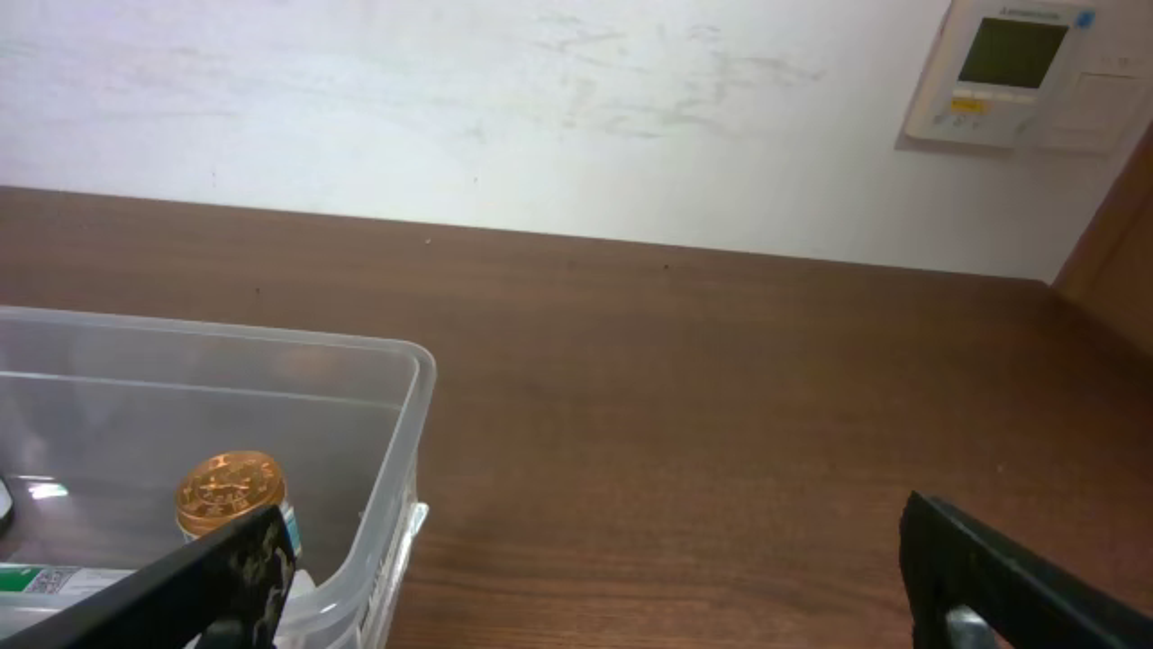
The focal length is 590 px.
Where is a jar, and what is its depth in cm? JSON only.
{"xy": [235, 484], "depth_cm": 23.7}
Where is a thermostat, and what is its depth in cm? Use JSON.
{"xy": [1006, 45], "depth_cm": 51.4}
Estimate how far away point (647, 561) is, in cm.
29.5
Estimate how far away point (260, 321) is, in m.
0.436
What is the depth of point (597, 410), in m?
0.391
